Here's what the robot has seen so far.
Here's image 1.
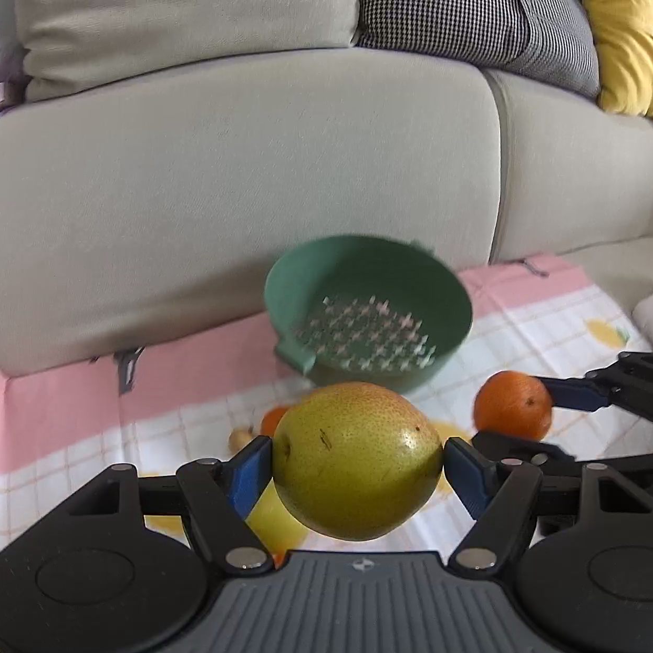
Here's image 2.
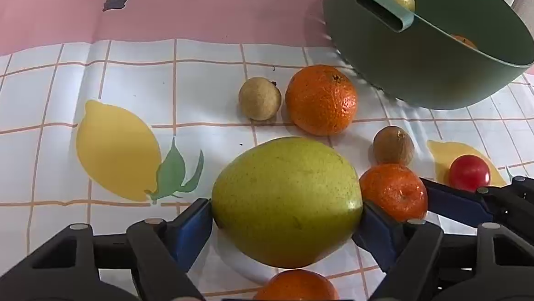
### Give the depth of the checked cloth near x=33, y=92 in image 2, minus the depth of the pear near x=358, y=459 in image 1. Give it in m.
0.061 m

